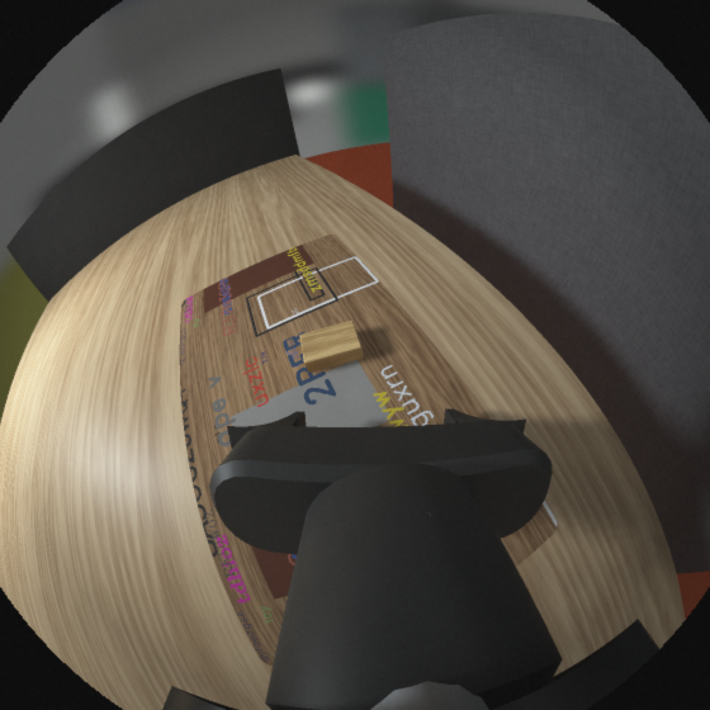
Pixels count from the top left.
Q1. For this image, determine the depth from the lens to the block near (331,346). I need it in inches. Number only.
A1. 7.1

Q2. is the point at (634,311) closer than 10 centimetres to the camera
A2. no

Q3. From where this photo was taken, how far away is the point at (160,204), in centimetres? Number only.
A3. 56.1

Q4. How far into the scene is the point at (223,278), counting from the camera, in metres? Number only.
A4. 0.275

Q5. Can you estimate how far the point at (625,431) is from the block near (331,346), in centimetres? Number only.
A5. 65.8

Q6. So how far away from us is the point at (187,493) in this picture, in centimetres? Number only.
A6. 14.2

